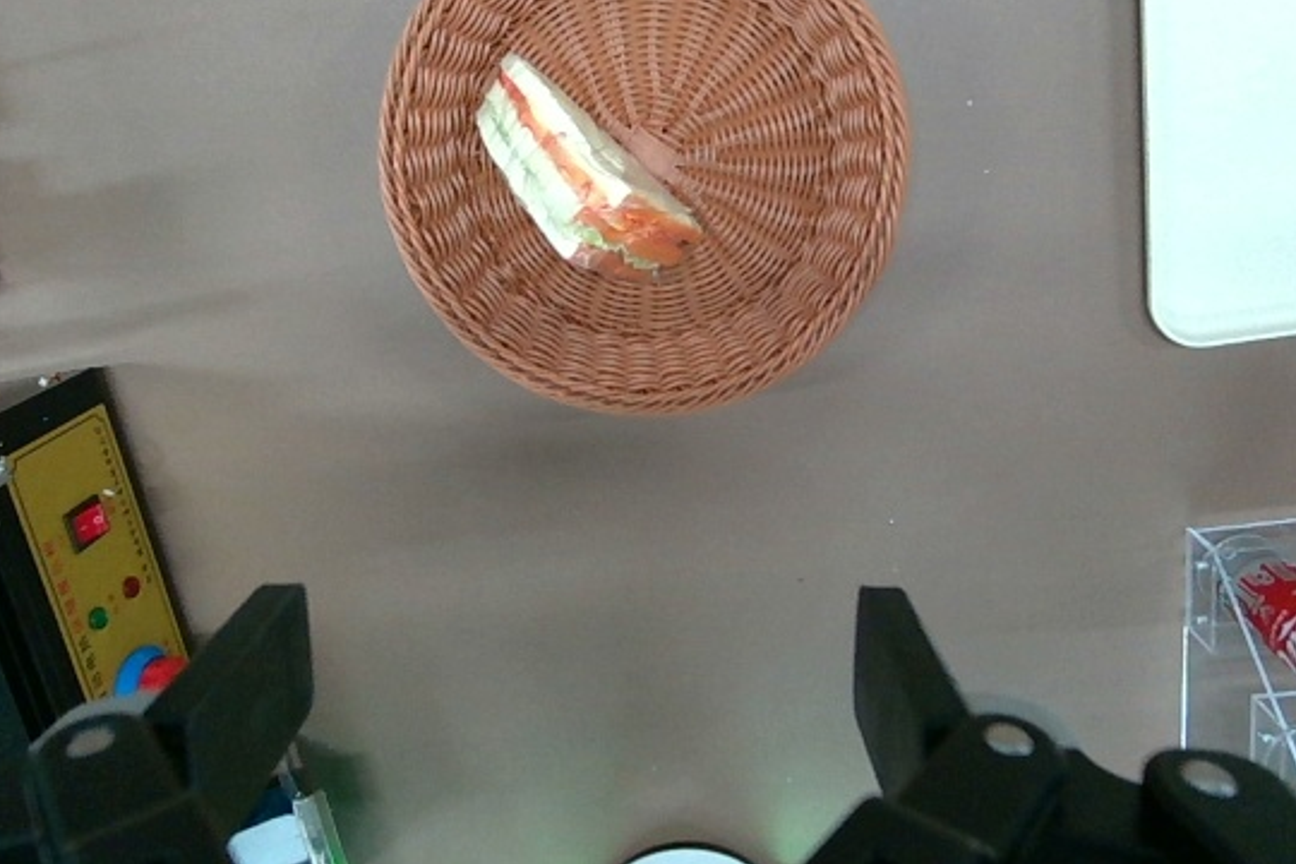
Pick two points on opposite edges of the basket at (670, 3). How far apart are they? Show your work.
Real size ~ 28.9 cm
Edges: (380, 146), (908, 146)
Size in pixels = 908 - 380 = 528 px
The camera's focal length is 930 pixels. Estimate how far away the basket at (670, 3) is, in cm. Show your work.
Distance = focal length * real size / size in pixels = 930 * 28.9 / 528 = 50.9 cm
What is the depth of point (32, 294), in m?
0.59
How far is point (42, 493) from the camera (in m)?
0.53
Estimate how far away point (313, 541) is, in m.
0.63
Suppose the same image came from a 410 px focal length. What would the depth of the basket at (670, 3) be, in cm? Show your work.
Distance = focal length * real size / size in pixels = 410 * 28.9 / 528 = 22.4 cm
